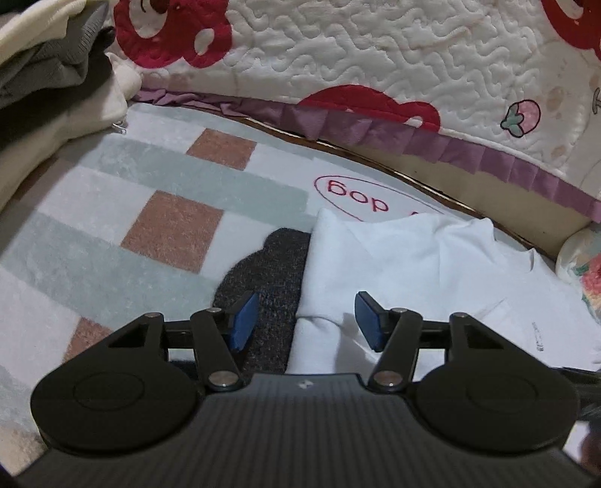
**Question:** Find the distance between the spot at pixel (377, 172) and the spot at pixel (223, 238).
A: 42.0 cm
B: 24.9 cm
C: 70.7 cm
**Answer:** B

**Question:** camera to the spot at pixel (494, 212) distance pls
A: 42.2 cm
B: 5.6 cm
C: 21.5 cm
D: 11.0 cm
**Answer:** A

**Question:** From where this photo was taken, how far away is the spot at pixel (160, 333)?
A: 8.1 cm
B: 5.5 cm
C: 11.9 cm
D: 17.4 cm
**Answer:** A

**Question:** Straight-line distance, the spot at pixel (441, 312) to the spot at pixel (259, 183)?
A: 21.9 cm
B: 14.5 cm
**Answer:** A

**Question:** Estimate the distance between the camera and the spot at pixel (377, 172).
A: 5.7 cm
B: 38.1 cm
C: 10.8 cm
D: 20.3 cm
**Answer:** B

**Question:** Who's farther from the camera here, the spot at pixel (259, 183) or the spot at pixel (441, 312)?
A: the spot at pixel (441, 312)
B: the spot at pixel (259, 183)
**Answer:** B

